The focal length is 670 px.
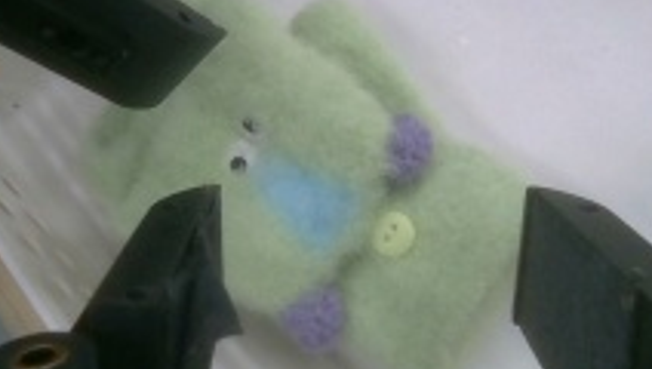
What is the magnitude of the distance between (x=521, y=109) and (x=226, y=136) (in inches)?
3.79

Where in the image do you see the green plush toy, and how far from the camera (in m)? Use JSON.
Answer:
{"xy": [336, 229], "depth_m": 0.158}

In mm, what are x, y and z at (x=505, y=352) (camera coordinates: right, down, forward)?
(49, 46, 184)

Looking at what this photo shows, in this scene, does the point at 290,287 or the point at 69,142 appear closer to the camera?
the point at 290,287

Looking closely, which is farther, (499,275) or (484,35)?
(484,35)

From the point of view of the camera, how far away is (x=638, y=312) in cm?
7.2

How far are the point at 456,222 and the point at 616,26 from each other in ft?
0.330

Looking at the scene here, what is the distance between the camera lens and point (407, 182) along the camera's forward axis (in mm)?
163

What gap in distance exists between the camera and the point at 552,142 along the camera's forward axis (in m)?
0.204

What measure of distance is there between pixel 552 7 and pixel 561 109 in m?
0.036

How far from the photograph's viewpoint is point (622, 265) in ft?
0.254

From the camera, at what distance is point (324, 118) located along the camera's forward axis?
0.503ft

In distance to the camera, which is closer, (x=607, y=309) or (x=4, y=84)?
(x=607, y=309)

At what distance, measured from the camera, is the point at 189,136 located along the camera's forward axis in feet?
0.543

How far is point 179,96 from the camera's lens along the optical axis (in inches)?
6.49

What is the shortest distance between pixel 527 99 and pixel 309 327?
103 mm

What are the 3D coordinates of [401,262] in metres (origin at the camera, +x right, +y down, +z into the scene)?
(0.018, 0.019, 0.161)

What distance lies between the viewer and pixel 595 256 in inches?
3.25
